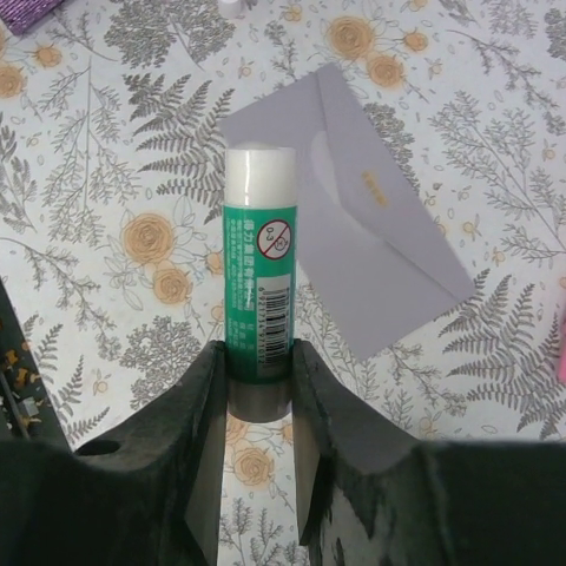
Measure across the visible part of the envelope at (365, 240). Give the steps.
Real size ≈ 22.0 cm
Opposite edges: (276, 91), (418, 327)
Size in pixels = √((418 - 276)² + (327 - 91)²) = 275 px
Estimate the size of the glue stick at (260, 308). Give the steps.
Real size ≈ 7.3 cm
Opposite edges: (260, 144), (260, 421)
Size in pixels = 421 - 144 = 277 px
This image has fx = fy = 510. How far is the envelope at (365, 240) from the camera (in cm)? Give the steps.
Distance from the camera = focal length · real size / size in pixels = 510 · 22.0 / 275 = 40.8 cm
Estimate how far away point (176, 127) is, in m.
0.407
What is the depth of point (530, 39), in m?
0.431
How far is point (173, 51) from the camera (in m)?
0.416
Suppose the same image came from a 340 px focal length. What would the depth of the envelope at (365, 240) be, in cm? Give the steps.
Distance from the camera = focal length · real size / size in pixels = 340 · 22.0 / 275 = 27.2 cm
